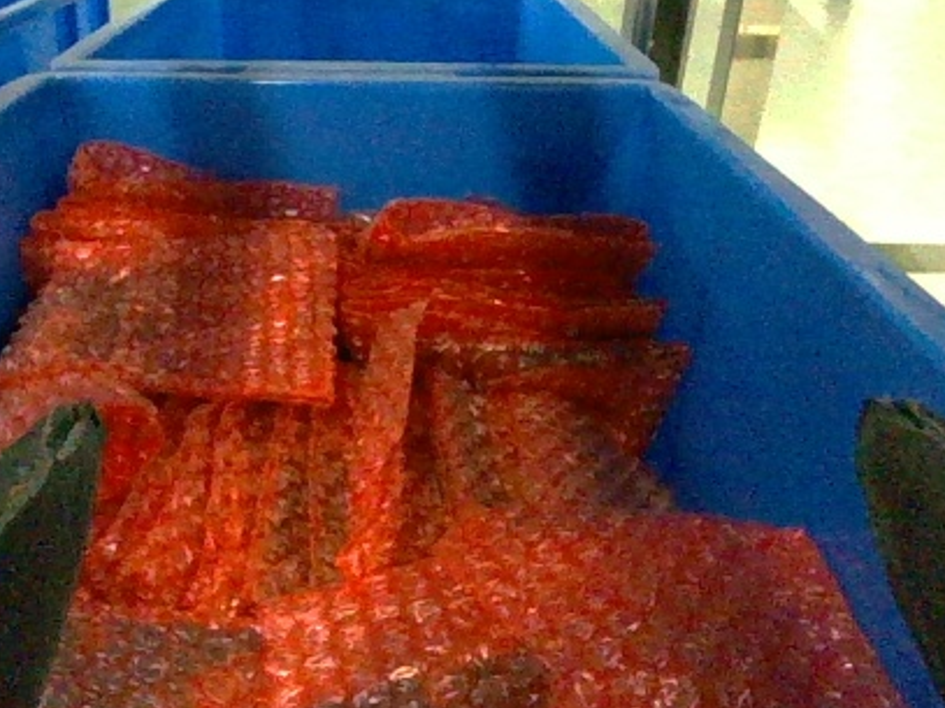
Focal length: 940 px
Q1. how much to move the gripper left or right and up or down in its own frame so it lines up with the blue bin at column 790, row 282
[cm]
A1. Move 12.5 centimetres to the right and 10.2 centimetres down.

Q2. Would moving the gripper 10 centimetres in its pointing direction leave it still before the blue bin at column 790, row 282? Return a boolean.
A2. True

